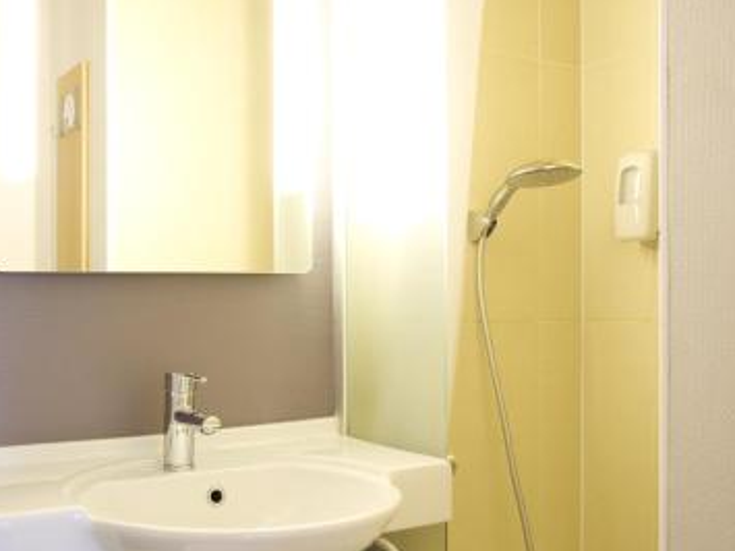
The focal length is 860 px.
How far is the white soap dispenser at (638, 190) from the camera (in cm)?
184.0
